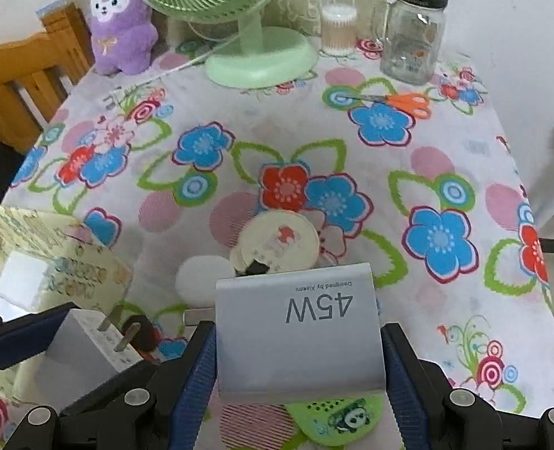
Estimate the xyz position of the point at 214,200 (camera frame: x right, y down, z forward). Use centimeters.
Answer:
(-6.6, -2.6, 36.0)

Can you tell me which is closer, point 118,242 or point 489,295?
point 489,295

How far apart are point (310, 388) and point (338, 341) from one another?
1.8cm

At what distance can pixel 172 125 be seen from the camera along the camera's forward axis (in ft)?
1.43

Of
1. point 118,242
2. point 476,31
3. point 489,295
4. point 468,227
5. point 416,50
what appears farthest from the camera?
point 476,31

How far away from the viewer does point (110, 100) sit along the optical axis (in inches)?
19.38

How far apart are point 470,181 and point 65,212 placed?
0.48 metres

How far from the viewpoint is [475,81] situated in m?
0.45

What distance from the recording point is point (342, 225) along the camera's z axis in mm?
330

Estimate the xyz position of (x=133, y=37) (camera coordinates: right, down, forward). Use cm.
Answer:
(-24.0, -31.1, 47.6)

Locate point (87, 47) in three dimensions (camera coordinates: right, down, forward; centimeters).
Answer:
(-38.7, -36.0, 55.6)

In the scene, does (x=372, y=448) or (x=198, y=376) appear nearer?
(x=198, y=376)

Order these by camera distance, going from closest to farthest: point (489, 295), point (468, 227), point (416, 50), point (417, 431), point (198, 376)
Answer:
point (417, 431) → point (198, 376) → point (489, 295) → point (468, 227) → point (416, 50)

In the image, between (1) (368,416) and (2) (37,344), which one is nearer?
(2) (37,344)

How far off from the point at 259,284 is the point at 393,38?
1.411 ft

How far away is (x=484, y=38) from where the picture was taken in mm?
476

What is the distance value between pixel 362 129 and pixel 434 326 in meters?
0.24

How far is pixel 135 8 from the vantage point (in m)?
0.45

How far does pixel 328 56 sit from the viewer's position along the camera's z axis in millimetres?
499

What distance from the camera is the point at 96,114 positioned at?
0.48 m

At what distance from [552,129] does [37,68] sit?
1.18 metres

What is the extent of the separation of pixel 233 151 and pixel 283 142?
5.9cm

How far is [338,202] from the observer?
345 mm
